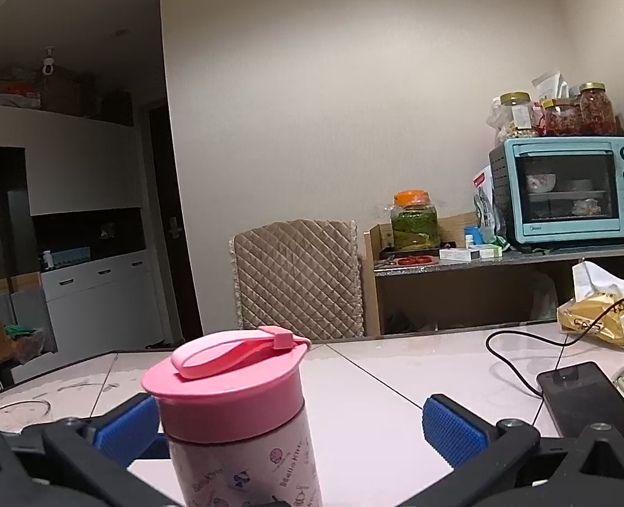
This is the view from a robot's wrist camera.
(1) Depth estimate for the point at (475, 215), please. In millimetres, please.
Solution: It's 1294 mm away.
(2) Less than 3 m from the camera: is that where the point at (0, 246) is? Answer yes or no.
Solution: yes
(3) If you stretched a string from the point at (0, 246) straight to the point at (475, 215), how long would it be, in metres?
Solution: About 2.598 m.
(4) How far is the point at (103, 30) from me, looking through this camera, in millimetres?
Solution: That's 2023 mm.
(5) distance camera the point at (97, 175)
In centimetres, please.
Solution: About 266.2 cm.
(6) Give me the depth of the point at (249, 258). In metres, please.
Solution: The depth is 1.352 m.
